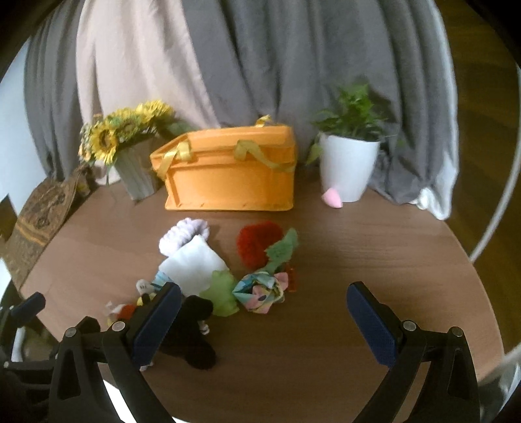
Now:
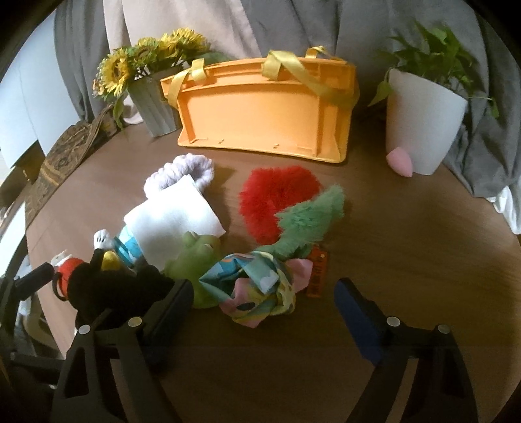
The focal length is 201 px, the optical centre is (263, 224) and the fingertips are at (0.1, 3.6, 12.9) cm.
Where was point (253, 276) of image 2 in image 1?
[263, 282]
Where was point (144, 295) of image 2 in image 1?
[198, 314]
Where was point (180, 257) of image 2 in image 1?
[212, 285]
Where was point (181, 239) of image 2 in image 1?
[205, 277]
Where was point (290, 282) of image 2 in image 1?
[280, 282]
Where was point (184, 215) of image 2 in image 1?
[202, 262]
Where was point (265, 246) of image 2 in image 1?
[261, 268]
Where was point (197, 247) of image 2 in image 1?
[224, 276]
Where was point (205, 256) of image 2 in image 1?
[230, 280]
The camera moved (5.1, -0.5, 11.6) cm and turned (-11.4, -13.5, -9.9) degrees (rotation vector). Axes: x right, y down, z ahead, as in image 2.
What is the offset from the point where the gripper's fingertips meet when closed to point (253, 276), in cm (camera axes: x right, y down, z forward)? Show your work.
Match in image 1: (263, 282)
Lens distortion: small
Corrected for the turn = (263, 282) rotated by (11.4, 13.5, 9.9) degrees = (304, 245)
Parallax in x = 304 - 253 = 51 px
Pixels from centre = 304 - 263 = 41 px
Depth = (focal length × move right - pixels from centre × move ahead) / parallax = (201 × 5.1 - 41 × 11.6) / 51 = (1025.1 - 475.6) / 51 = 549.5 / 51 = 10.8 cm
Right of the camera = (x - centre x) × depth / focal length = (253 - 263) × 10.8 / 201 = -0.5 cm
Down from the camera = (y - centre y) × depth / focal length = (276 - 224) × 10.8 / 201 = 2.8 cm
Offset = (right, down, depth) - fingertips = (-0.5, 2.8, 10.8) - (0.1, 3.6, 12.9) = (-0.6, -0.8, -2.1) cm
Between the fingers? maybe
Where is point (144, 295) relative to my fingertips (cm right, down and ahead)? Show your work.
Match in image 1: (198, 314)
Lens distortion: too large to triangulate
Estimated depth ≈ 12.0 cm
Right of the camera ≈ -8.7 cm
Down from the camera ≈ 5.2 cm
Offset = (right, down, depth) - fingertips = (-8.7, 5.2, 12.0) - (0.1, 3.6, 12.9) = (-8.8, 1.6, -0.9) cm
Between the fingers? no
